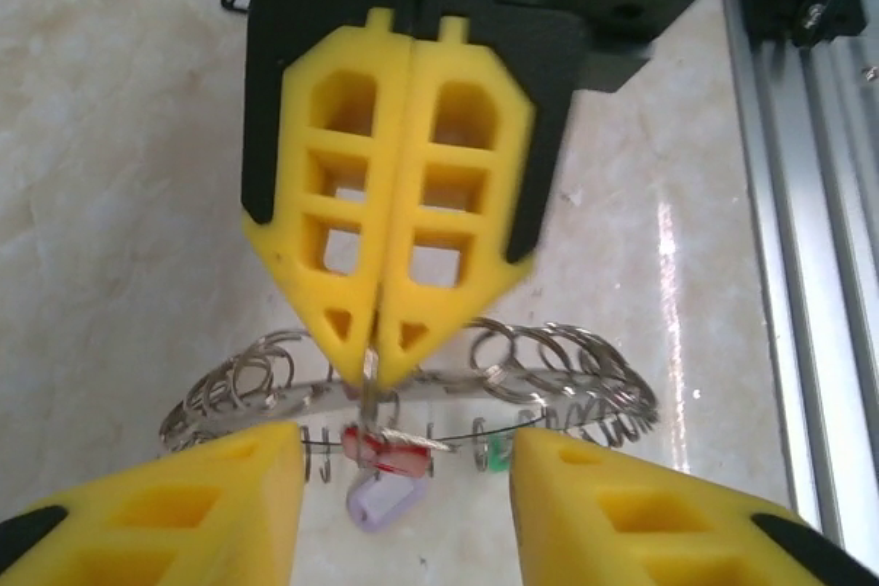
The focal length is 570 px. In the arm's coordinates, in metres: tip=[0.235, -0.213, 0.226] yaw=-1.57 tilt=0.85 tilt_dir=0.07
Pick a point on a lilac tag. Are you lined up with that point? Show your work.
Lilac tag: at (376, 502)
Going straight down, the gripper lands at: (440, 475)
Offset right in the image ≈ -0.032 m
Offset up in the image ≈ -0.013 m
Image right, in the arm's axes = (cos(yaw), sin(yaw)) = (cos(-1.57), sin(-1.57)) = (0.001, -1.000)
Image up, in the arm's axes = (-sin(yaw), cos(yaw)) = (1.000, 0.001)
Move = offset right × image right + offset up × image up = -0.032 × (0.001, -1.000) + (-0.013) × (1.000, 0.001) = (-0.013, 0.032) m
Goal = tip + move = (0.235, -0.213) + (-0.013, 0.032) = (0.222, -0.181) m
Distance to move = √((-0.013)² + 0.032²) = 0.035 m
Lined up (within 0.02 m)? 0.035 ≥ 0.02, so no
